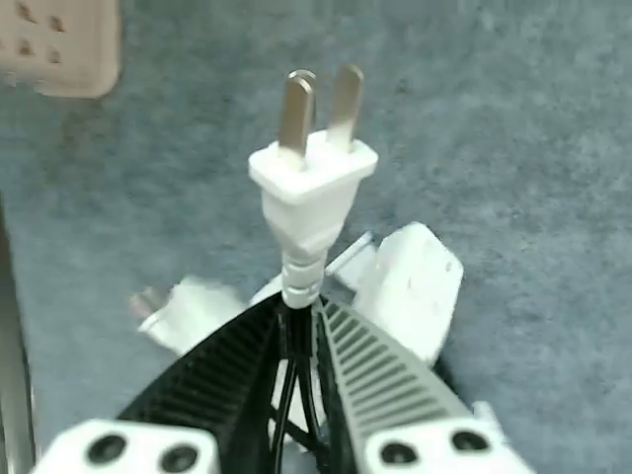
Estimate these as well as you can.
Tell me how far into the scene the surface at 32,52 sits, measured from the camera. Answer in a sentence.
Looking through the camera, the surface at 32,52 is about 18.5 centimeters away.

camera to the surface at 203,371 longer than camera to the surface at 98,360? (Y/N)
N

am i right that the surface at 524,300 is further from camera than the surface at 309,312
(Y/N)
Y

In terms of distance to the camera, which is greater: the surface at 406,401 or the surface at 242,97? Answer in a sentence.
Between the surface at 406,401 and the surface at 242,97, the one lying at greater depth is the surface at 242,97.

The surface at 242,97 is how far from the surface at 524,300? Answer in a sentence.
The surface at 524,300 and the surface at 242,97 are 14.5 centimeters apart.

